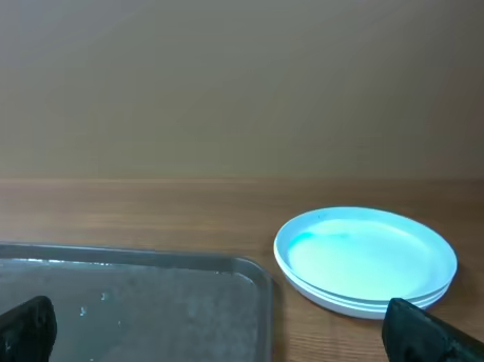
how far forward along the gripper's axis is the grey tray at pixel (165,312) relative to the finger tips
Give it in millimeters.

188 millimeters.

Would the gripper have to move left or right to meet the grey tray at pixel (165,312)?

Left, that's it.

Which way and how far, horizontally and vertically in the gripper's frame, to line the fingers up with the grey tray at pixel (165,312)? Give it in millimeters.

Move 56 millimeters to the left and 184 millimeters down.

